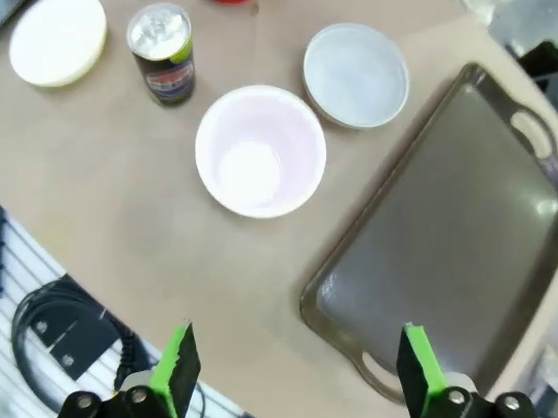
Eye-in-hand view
Input: How far away from the viewer does the can at pixel (x=163, y=53) sit?
Output: Approx. 260 millimeters.
Input: Using depth, how far is the can at pixel (x=163, y=53) from the greyish bowl at pixel (x=355, y=74)?
Output: Approx. 229 millimeters.
Input: Straight-line distance, the spot at pixel (x=196, y=408) to the cup at pixel (x=261, y=150)?
Output: Approx. 389 millimeters.
